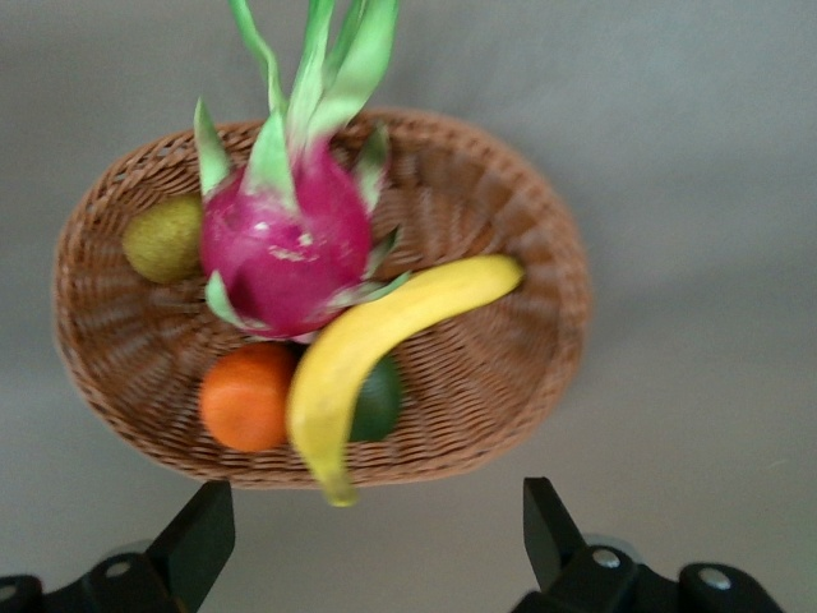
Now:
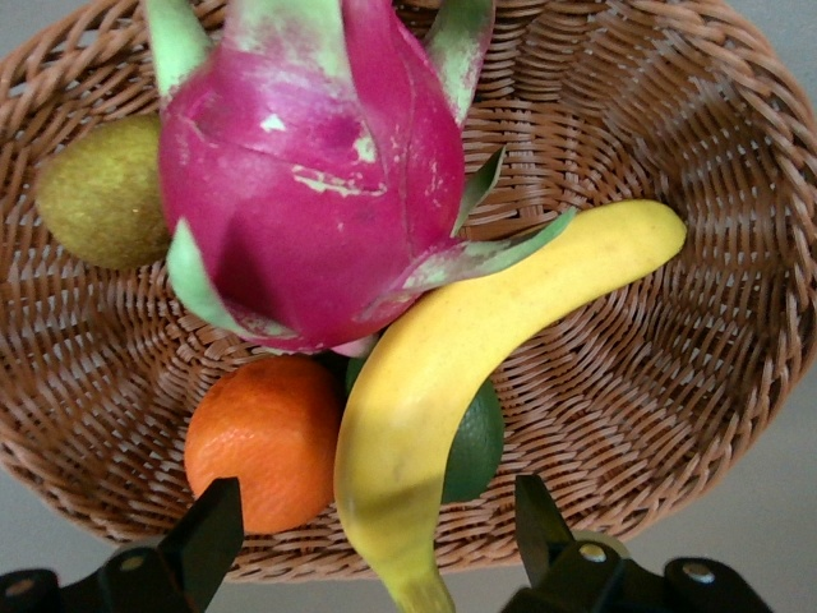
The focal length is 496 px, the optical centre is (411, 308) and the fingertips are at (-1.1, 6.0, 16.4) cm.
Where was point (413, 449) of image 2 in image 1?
[330, 395]
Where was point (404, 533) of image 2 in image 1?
[324, 440]
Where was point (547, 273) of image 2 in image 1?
[420, 299]
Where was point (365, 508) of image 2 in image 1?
[302, 425]
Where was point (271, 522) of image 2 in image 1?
[251, 443]
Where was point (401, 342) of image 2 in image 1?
[328, 336]
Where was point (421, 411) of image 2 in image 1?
[336, 375]
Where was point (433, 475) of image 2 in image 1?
[340, 409]
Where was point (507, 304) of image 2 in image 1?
[393, 316]
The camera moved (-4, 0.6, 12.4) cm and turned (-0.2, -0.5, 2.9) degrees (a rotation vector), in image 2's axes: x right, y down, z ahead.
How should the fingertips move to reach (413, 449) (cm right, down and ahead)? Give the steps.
Match in image 1: (330, 395)
Lens distortion: small
Corrected for the turn = (330, 395) rotated by (0.2, 0.5, -2.9) degrees = (339, 397)
Disparity in x = 339 - 413 = -74 px
Pixels from centre = 339 - 411 = -72 px
Depth = (focal length * move right - pixels from centre * move ahead) / disparity = (496 * (-4) - (-72) * 12.4) / (-74) = (-1984 - (-892.8)) / (-74) = -1091.2 / (-74) = 14.7 cm
Right of the camera = (x - centre x) * depth / focal length = (413 - 411) * 14.7 / 496 = 0.1 cm
Down from the camera = (y - centre y) * depth / focal length = (449 - 308) * 14.7 / 496 = 4.2 cm
Offset = (right, down, depth) - fingertips = (0.1, 4.2, 14.7) - (-1.1, 6.0, 16.4) = (1.2, -1.8, -1.7) cm
If I closed now, would that point be between the fingertips? no
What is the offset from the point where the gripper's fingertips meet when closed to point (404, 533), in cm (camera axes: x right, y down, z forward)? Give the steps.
Match in image 1: (324, 440)
Lens distortion: small
Corrected for the turn = (324, 440) rotated by (0.2, 0.5, -2.9) degrees = (335, 442)
Disparity in y = 442 - 533 = -91 px
Pixels from centre = 442 - 308 = 134 px
Depth = (focal length * move down - pixels from centre * move ahead) / disparity = (496 * 0.6 - 134 * 12.4) / (-91) = (297.6 - 1661.6) / (-91) = -1364 / (-91) = 15.0 cm
Right of the camera = (x - centre x) * depth / focal length = (404 - 411) * 15.0 / 496 = -0.2 cm
Down from the camera = (y - centre y) * depth / focal length = (533 - 308) * 15.0 / 496 = 6.8 cm
Offset = (right, down, depth) - fingertips = (-0.2, 6.8, 15.0) - (-1.1, 6.0, 16.4) = (0.9, 0.8, -1.4) cm
If I closed now, would that point be between the fingertips? yes
